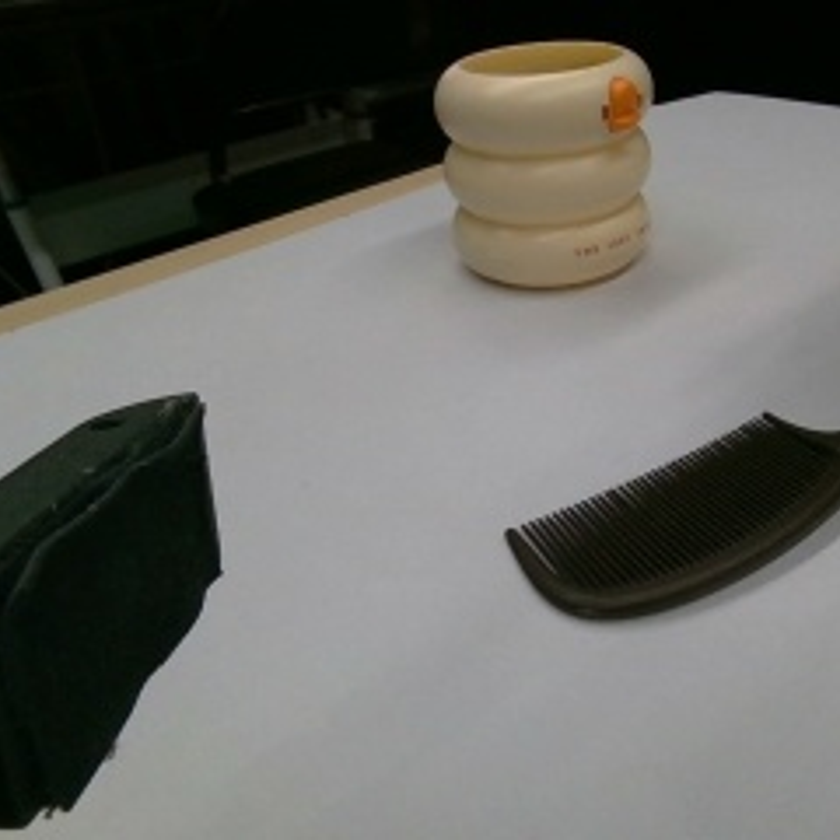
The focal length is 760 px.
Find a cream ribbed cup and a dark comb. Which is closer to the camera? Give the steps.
Cream ribbed cup: at (540, 103), depth ~ 32.8 cm
Dark comb: at (631, 551), depth ~ 22.7 cm
Compare the depths: 22.7 < 32.8
Answer: dark comb
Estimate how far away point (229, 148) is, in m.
1.299
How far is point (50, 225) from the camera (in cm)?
146.7
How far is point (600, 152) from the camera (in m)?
0.343
